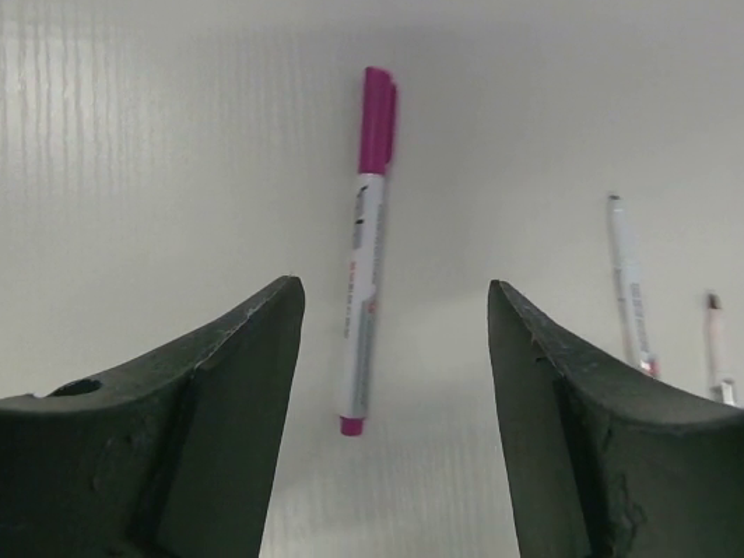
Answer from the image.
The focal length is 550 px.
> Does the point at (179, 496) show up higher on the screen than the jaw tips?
No.
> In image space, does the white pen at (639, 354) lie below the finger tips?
Yes.
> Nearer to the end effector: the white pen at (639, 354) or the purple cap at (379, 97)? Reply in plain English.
The purple cap — that one's closer.
